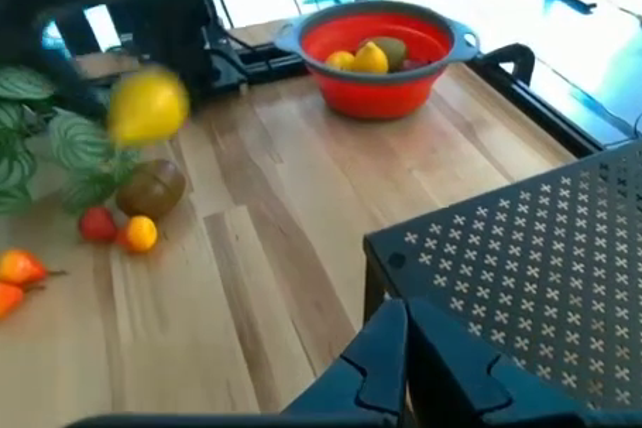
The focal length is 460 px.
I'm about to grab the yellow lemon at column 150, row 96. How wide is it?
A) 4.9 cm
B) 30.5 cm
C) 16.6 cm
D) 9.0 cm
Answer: A
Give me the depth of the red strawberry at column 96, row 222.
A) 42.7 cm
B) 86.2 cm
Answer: A
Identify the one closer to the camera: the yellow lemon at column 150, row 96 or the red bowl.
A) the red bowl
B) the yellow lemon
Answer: B
